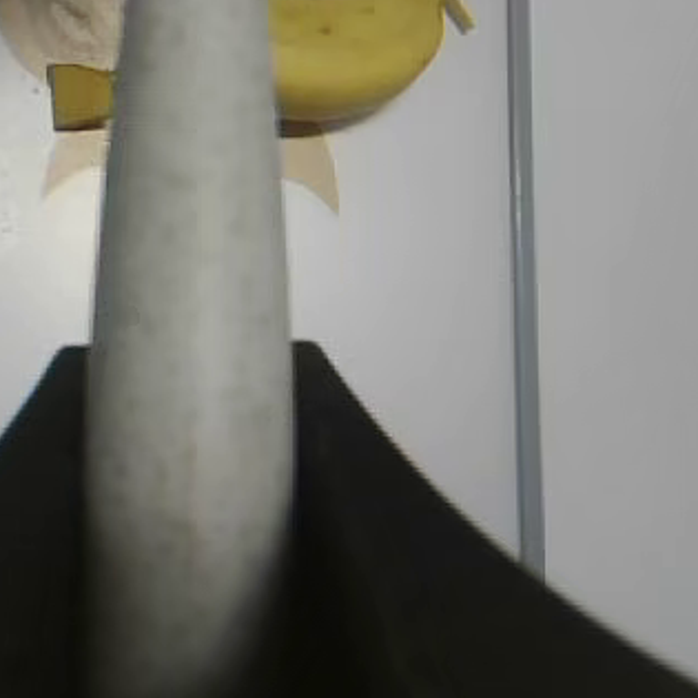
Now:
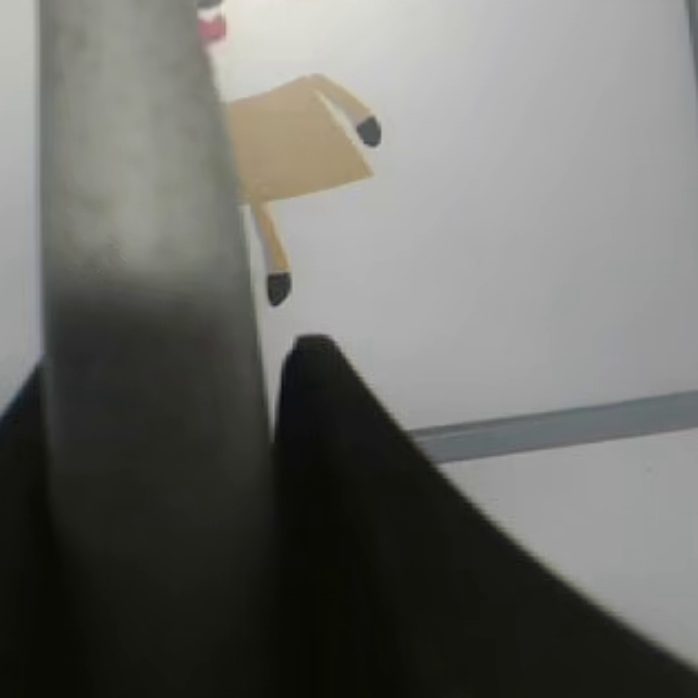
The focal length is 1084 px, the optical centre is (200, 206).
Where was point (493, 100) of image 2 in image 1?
[382, 382]
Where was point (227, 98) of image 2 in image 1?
[197, 347]
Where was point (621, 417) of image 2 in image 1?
hidden
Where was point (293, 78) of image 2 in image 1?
hidden
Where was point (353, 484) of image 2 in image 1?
on the gripper
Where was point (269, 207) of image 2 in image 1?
hidden
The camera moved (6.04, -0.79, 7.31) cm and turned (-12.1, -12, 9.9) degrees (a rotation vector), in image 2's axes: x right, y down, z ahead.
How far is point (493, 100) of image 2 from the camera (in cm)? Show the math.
In image 1: (382, 382)
Lens distortion: small
Without the rotation = (382, 382) rotated by (12.1, 12, -9.9) degrees = (634, 99)
Shift in x = 634 - 493 = 141 px
Pixels from centre = 634 - 200 = 434 px
Depth = (focal length · move right - pixels from centre · move ahead) / shift = (1084 · 6.04 - 434 · 7.31) / 141 = (6547.36 - 3172.54) / 141 = 3374.82 / 141 = 23.9 cm
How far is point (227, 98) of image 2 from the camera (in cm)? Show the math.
In image 1: (197, 347)
Lens distortion: small
Without the rotation = (197, 347) rotated by (12.1, 12, -9.9) degrees = (431, 96)
Shift in x = 431 - 227 = 204 px
Pixels from centre = 431 - 200 = 231 px
Depth = (focal length · move right - pixels from centre · move ahead) / shift = (1084 · 6.04 - 231 · 7.31) / 204 = (6547.36 - 1688.61) / 204 = 4858.75 / 204 = 23.8 cm
